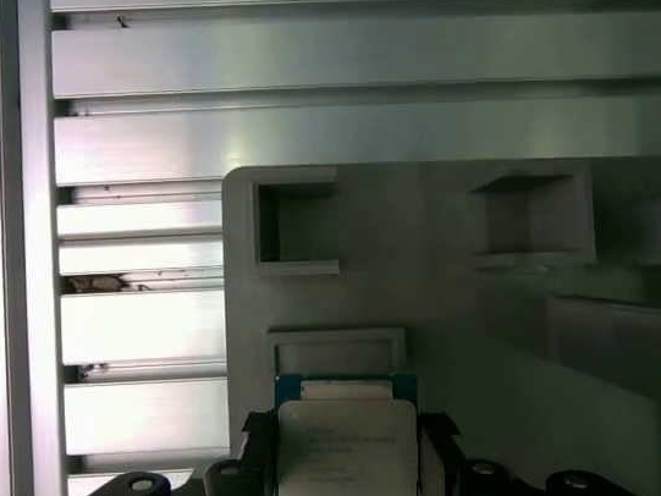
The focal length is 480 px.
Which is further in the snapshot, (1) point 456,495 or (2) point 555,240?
(2) point 555,240

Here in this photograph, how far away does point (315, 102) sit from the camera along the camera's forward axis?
0.219m

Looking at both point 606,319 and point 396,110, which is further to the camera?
point 396,110

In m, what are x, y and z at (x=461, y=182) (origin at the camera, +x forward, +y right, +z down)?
(0.214, 0.058, -0.029)

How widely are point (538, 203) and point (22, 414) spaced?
243 mm

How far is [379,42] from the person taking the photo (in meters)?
0.220

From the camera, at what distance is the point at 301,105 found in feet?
0.717

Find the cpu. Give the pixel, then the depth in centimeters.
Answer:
[346, 459], 14.3 centimeters

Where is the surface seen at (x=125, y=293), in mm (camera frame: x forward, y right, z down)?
(212, -91, 20)

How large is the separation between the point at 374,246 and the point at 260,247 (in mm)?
58

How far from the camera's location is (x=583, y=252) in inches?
6.94

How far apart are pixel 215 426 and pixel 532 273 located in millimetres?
156

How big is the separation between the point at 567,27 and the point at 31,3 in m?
0.246

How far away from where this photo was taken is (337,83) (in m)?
0.218

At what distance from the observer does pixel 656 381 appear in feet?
0.504

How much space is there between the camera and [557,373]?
0.215 metres

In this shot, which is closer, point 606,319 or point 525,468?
point 606,319

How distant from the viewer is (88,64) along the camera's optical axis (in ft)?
0.699
